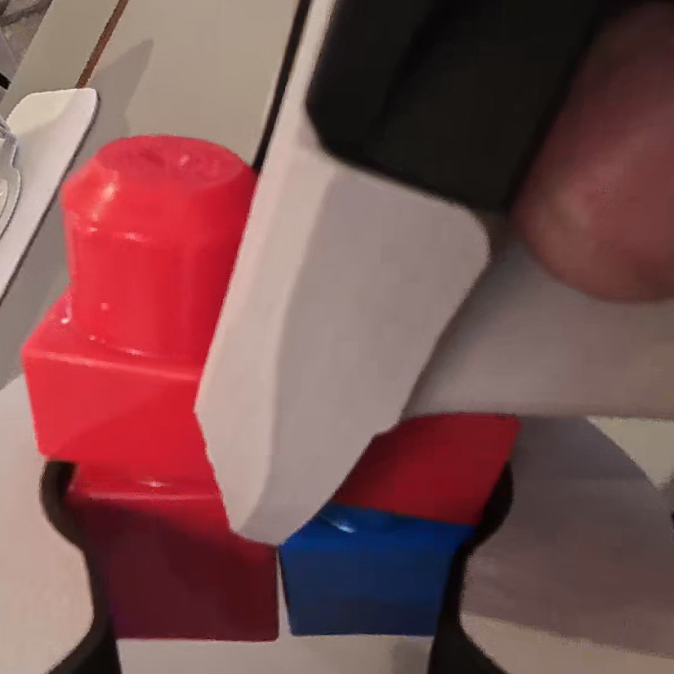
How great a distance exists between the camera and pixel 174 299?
2.88 inches

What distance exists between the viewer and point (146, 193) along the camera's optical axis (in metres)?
0.070

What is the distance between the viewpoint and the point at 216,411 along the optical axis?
69mm

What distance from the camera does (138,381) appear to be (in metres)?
0.077

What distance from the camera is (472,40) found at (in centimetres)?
4.0

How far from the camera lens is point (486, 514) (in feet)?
0.326

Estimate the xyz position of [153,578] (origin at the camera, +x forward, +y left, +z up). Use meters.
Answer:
(0.097, 0.029, -0.038)

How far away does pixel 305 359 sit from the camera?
0.055 m

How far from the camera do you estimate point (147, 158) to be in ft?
0.248

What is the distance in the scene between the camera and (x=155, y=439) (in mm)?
82

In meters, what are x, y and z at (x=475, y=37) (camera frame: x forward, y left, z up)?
(0.040, -0.007, 0.016)
